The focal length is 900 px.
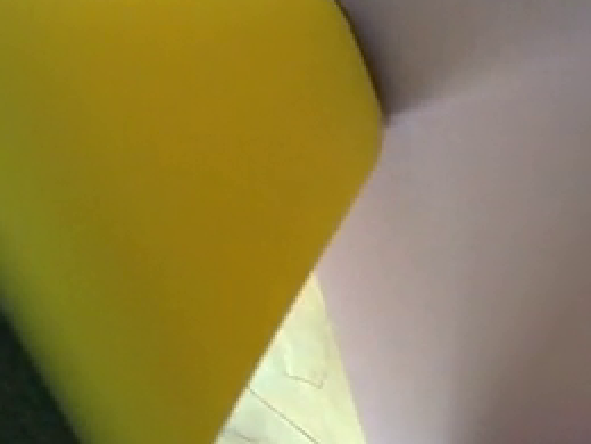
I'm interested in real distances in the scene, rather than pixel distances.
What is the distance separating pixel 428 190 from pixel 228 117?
0.025 metres

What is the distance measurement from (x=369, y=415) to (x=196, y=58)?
0.196 ft

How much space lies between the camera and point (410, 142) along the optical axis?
0.080 meters

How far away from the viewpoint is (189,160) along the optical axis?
5.9 centimetres

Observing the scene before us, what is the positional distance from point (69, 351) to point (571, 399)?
0.153ft

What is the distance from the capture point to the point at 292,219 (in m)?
0.067

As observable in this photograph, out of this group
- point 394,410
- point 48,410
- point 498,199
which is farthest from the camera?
point 394,410

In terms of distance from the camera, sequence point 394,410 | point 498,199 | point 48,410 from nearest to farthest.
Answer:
point 48,410
point 498,199
point 394,410

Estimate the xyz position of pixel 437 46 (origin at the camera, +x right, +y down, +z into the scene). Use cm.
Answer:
(1.2, -1.4, 7.2)

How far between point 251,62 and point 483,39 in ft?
0.059

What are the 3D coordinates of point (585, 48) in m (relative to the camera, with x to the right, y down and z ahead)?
(0.021, -0.012, 0.062)

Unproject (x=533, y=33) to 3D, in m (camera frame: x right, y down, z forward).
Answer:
(0.018, -0.014, 0.065)

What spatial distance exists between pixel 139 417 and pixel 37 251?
0.47 inches

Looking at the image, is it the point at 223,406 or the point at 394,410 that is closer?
the point at 223,406

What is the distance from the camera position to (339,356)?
0.106 meters

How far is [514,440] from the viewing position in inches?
3.45

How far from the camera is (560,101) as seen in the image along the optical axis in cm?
6.5

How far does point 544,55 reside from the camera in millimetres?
65

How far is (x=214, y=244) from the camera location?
0.198ft

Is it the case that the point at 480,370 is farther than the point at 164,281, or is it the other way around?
the point at 480,370

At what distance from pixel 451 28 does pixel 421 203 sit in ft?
0.060

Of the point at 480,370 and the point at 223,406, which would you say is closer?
the point at 223,406

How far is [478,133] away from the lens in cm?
7.3
